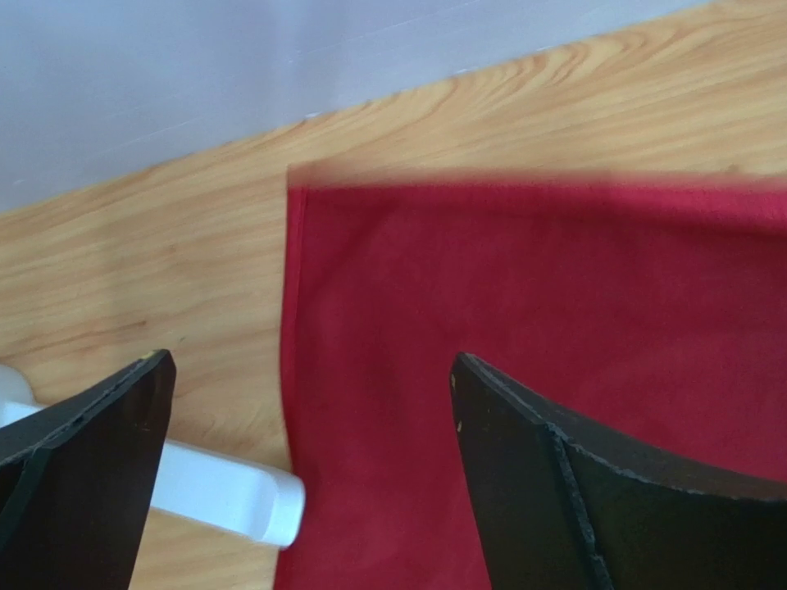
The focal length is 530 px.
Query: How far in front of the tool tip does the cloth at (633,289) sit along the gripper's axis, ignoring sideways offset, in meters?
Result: 0.081 meters
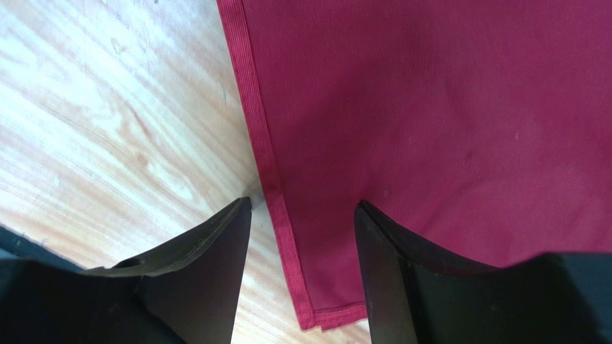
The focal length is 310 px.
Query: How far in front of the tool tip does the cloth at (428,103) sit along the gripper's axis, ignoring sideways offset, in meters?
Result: 0.029 meters
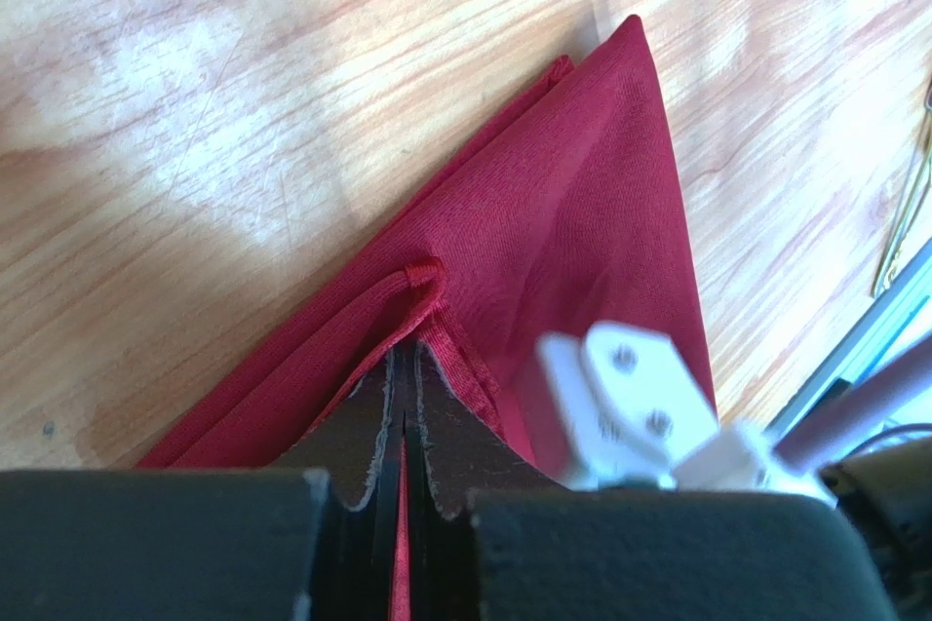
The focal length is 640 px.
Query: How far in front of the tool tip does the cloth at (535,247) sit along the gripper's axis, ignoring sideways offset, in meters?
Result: 0.034 meters
